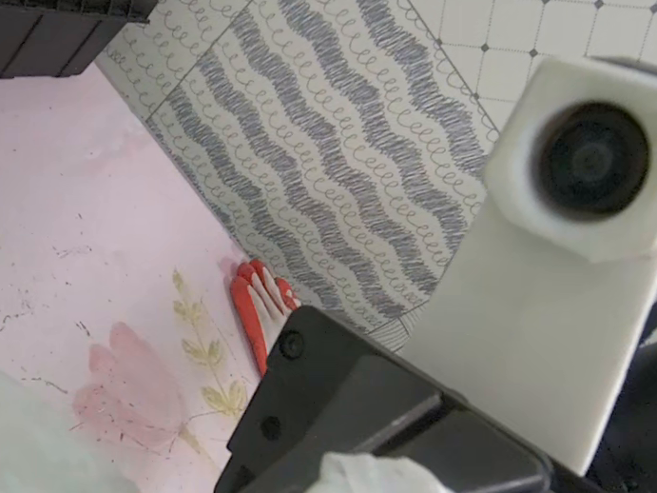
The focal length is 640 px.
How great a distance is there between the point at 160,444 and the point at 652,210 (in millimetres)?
420

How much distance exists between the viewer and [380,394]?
14.5 cm

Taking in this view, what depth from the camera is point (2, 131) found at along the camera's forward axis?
1.669 ft

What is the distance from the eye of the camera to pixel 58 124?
570 millimetres

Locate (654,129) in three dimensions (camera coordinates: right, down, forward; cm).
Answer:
(6.0, -1.9, 14.0)

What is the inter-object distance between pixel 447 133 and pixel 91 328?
0.394 meters

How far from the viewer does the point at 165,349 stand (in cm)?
53.9

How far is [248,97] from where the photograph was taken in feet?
2.357

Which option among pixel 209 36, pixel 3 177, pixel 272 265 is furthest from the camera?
pixel 272 265

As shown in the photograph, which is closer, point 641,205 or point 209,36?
point 641,205

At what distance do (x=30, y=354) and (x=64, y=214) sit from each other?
0.448 feet

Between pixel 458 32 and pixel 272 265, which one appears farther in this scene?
pixel 272 265

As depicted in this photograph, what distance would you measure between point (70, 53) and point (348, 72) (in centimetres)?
27.2

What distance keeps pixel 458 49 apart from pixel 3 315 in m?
0.464

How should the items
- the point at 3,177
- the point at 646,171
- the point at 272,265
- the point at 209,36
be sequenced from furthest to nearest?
the point at 272,265 > the point at 209,36 > the point at 3,177 > the point at 646,171

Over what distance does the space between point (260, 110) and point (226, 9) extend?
0.330ft

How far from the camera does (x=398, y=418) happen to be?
140 millimetres

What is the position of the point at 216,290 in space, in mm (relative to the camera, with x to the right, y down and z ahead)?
(-117, 43, 637)

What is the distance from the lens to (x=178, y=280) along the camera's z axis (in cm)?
59.9

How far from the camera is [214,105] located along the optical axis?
73.1 cm

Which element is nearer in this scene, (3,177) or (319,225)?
(3,177)

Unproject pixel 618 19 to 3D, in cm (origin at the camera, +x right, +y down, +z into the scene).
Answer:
(22.9, -17.0, 61.4)

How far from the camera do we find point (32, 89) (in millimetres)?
566
